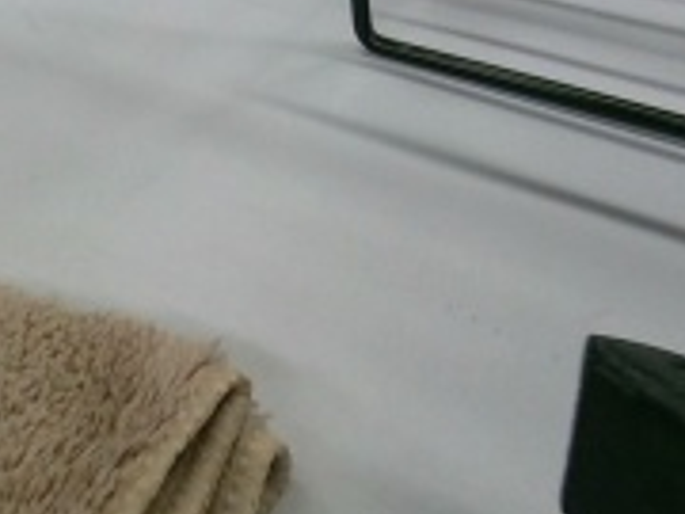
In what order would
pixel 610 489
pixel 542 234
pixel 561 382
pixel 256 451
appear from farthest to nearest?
pixel 542 234
pixel 561 382
pixel 256 451
pixel 610 489

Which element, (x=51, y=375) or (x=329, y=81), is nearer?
(x=51, y=375)

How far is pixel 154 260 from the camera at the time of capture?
0.173 metres

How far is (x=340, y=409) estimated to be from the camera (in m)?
0.149

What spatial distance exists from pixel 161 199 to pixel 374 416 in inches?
2.84

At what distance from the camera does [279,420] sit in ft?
0.485

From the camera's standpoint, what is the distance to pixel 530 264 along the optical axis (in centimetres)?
16.7

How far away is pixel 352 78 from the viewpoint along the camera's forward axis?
0.205 m

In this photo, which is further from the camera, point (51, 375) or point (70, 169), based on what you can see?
point (70, 169)

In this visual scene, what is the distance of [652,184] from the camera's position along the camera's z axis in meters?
0.178

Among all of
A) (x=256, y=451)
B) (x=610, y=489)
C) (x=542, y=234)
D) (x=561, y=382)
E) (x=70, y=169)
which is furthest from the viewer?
(x=70, y=169)

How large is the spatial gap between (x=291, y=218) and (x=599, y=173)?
0.205ft

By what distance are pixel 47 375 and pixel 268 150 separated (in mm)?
81

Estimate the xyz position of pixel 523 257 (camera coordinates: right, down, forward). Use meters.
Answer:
(0.034, 0.000, 0.168)

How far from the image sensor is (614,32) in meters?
0.208

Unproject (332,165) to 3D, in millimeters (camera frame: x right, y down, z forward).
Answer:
(-3, -20, 187)

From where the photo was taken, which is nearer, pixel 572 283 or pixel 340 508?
pixel 340 508

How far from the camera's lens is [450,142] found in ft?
0.620

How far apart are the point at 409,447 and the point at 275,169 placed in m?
0.073

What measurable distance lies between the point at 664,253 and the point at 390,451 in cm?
6.5

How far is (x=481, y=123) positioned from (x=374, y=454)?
8.3 cm

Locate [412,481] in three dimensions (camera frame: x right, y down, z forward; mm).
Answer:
(11, 38, 140)

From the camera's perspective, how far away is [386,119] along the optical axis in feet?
0.640
